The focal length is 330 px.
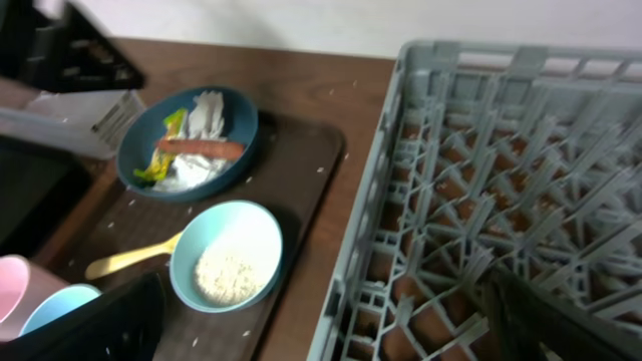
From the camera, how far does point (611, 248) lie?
28.7cm

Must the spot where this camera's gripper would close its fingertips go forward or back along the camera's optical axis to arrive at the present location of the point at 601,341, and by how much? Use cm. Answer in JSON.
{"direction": "back", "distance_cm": 3.8}

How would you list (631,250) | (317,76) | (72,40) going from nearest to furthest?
(72,40), (631,250), (317,76)

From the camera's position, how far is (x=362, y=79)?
533mm

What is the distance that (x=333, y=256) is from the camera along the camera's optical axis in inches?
14.55

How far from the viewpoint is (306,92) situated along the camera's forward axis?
53.6 cm

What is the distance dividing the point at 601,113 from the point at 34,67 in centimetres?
55.2

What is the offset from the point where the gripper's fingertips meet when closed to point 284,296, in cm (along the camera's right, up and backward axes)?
(-3.6, -9.3, -25.8)

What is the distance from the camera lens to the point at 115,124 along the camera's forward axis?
19.55 inches

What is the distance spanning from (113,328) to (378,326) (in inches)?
11.33

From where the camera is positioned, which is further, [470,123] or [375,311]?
[470,123]

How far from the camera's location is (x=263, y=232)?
370 mm

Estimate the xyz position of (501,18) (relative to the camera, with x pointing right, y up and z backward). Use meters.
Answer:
(0.250, 0.219, -0.439)

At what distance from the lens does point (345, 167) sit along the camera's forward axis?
1.434 feet

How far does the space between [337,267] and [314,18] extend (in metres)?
0.43

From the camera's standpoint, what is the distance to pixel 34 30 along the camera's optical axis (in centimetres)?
22.4

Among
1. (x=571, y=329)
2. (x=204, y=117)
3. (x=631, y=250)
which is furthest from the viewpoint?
(x=204, y=117)

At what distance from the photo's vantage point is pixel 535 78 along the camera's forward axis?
395 millimetres

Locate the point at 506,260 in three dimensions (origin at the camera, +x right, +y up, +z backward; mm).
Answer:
(192, -83, -330)

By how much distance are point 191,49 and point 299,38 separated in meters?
0.24

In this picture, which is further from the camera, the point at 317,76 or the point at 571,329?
the point at 317,76

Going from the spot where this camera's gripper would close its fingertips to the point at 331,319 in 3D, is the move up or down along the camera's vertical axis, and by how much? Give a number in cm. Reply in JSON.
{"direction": "down", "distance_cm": 7.1}

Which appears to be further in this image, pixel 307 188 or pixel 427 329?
pixel 307 188

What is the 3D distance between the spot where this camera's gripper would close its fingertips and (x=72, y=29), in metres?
0.26

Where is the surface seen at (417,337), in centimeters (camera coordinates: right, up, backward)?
(9.6, -15.2, -31.1)

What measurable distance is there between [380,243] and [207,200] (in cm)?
23.7

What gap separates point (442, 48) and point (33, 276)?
0.52 m
